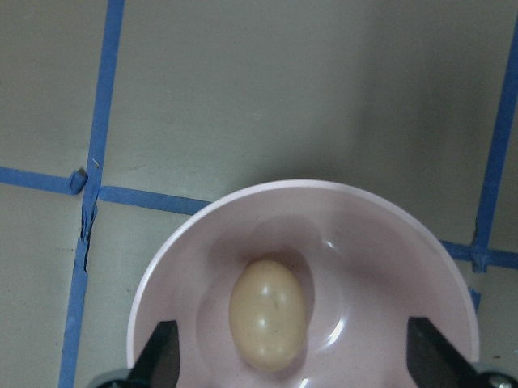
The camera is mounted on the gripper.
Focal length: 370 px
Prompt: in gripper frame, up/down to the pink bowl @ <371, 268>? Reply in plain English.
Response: Viewed through the wrist-mounted camera, the pink bowl @ <371, 268> is displaced vertically from the gripper's boresight by 0.012 m up.

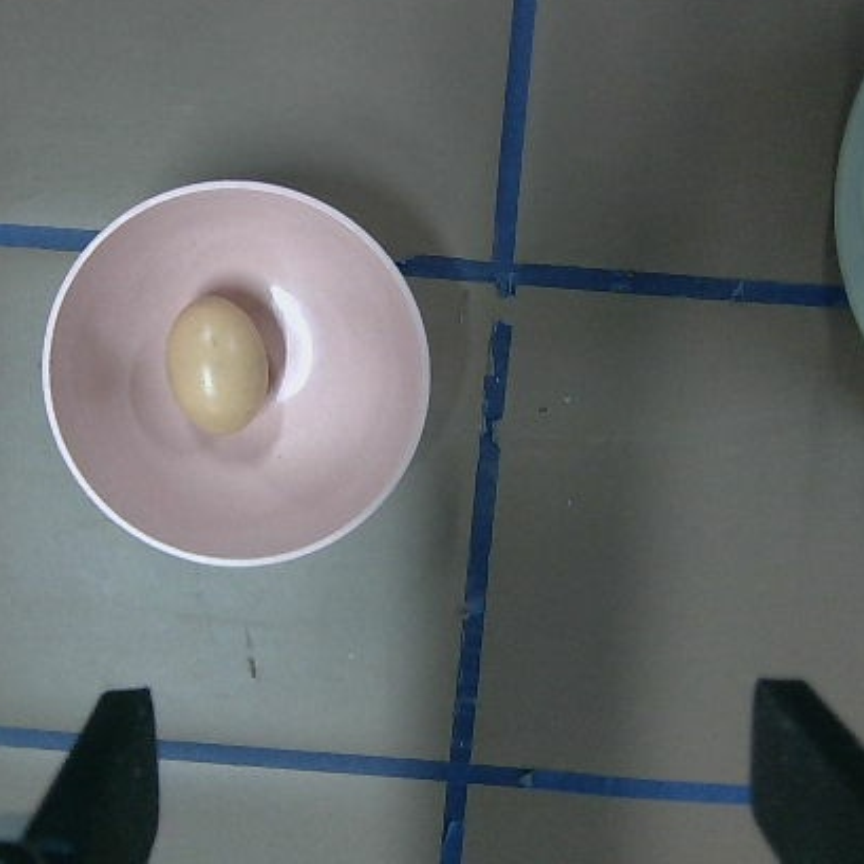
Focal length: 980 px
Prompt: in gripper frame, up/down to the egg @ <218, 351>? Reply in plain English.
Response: Viewed through the wrist-mounted camera, the egg @ <218, 351> is displaced vertically from the gripper's boresight by 0.035 m up.

